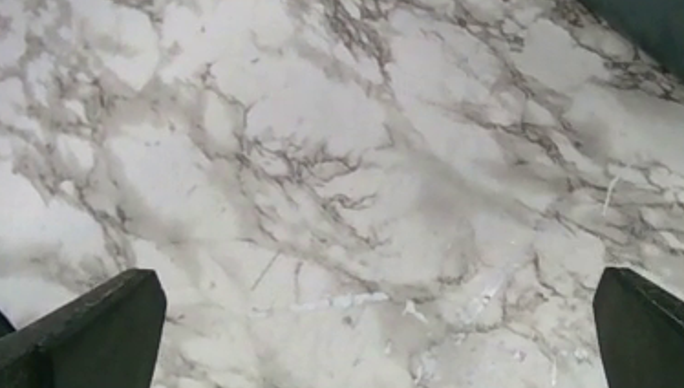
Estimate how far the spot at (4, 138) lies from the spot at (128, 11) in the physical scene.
approximately 133 millimeters
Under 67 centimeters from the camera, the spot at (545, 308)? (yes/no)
yes
